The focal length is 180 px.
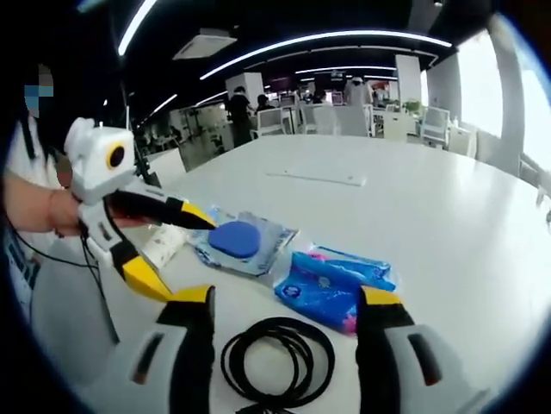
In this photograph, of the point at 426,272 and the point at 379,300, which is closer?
the point at 379,300

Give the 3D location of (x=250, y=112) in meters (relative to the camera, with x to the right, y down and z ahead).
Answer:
(-0.675, -1.957, 3.232)

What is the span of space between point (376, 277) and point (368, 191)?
0.870 ft

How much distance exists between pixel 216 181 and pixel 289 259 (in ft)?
1.504

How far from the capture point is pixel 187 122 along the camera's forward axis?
4.638m

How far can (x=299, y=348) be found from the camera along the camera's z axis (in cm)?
14.6

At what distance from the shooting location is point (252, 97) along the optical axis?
4.948m

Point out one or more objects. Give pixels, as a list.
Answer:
- coiled cable [277,360]
- table [448,216]

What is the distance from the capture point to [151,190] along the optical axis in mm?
179

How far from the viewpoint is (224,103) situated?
4.999 metres

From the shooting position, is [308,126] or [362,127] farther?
[308,126]

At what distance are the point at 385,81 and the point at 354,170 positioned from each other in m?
5.663

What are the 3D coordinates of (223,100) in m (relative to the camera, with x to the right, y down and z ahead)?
(-1.988, -3.606, 4.953)

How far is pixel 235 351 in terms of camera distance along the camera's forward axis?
0.478 feet

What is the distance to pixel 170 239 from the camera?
275mm

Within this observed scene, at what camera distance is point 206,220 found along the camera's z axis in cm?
20.2

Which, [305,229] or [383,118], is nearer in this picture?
[305,229]

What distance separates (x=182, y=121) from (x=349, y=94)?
4881mm
